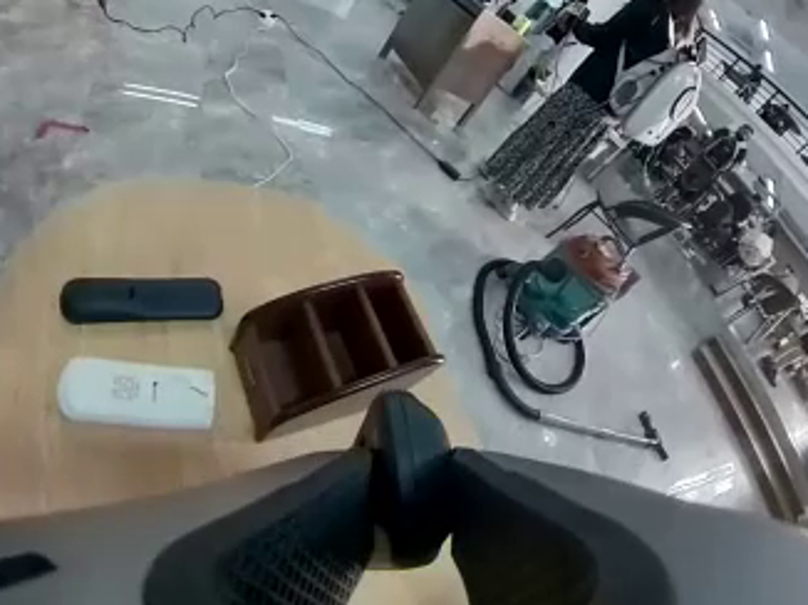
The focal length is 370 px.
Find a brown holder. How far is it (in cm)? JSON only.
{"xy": [318, 350], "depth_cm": 31.1}
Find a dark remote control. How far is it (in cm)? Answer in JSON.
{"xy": [87, 298], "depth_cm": 27.7}
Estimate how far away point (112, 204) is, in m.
0.360
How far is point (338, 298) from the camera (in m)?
0.343
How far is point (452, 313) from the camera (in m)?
1.305
